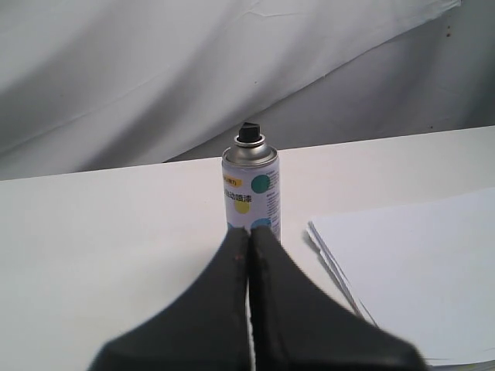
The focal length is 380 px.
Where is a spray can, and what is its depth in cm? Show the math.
Location: (251, 194)
Edges: (224, 183), (279, 181)
Span in pixels = √((279 - 224)² + (183 - 181)²) = 55 px
Real span ≈ 5.8 cm
Depth = focal length · real span / span in pixels = 380 · 5.8 / 55 = 40.1 cm
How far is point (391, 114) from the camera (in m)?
1.041
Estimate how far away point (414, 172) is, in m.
0.602
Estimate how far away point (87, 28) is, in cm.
80.4
